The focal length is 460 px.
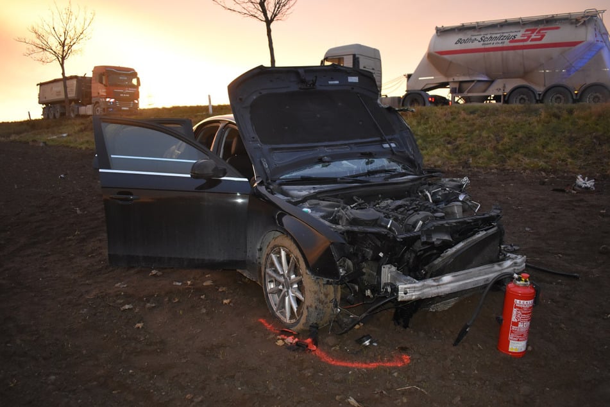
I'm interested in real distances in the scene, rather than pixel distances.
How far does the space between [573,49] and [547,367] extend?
61.2 feet

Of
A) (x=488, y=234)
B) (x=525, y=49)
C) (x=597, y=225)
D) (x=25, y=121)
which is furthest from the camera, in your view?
(x=25, y=121)

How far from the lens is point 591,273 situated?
193 inches

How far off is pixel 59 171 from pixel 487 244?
1348cm

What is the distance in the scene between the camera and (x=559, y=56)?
18281 millimetres

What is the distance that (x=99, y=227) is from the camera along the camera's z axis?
7.10 metres

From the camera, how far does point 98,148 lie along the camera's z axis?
429cm

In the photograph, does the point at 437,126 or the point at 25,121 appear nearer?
the point at 437,126

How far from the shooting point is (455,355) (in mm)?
3383

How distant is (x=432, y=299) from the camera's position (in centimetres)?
338

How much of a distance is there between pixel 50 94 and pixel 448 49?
3255 cm

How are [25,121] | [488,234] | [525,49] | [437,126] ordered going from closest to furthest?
[488,234]
[437,126]
[525,49]
[25,121]

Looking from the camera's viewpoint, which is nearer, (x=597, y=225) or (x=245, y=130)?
(x=245, y=130)

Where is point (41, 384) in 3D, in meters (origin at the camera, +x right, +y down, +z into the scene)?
(-1.78, 1.22, 3.08)

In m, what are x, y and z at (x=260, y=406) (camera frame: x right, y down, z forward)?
(-0.28, 1.26, 2.84)

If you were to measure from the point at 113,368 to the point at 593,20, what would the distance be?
2109cm

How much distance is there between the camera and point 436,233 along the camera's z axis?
10.8 feet

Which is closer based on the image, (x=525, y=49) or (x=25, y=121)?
(x=525, y=49)

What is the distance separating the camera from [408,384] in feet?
9.94

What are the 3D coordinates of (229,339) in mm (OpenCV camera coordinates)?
(-613, 1098, 3689)

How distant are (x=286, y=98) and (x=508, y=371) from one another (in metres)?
3.09

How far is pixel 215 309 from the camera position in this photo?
4254mm

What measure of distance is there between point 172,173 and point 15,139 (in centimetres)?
2852
